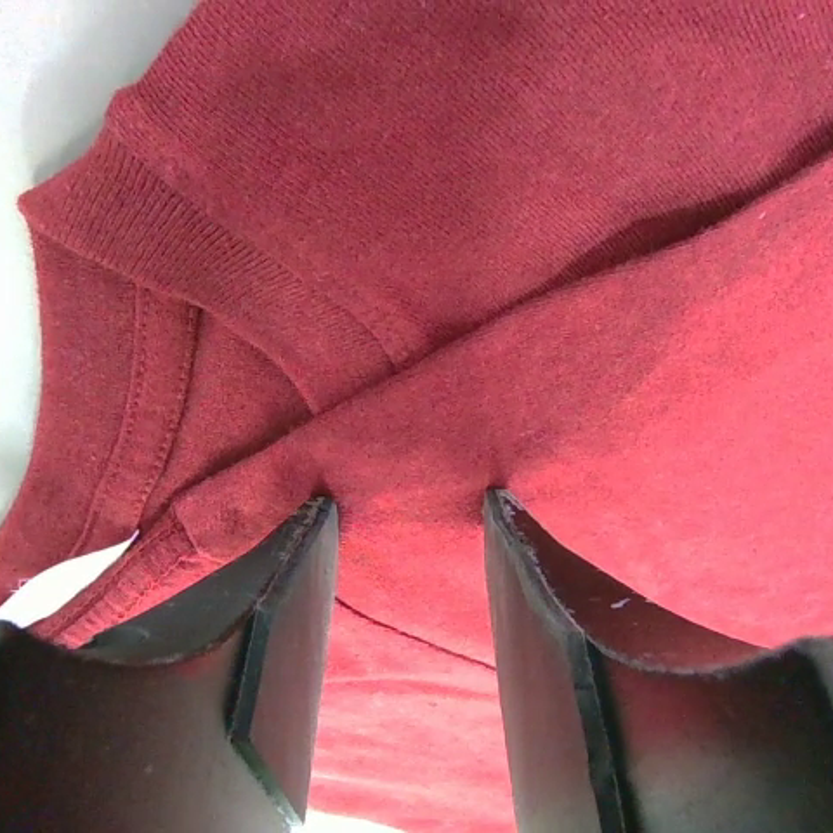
The separation between the fingertips and the maroon cloth @ 620,313 measures 6.1cm.
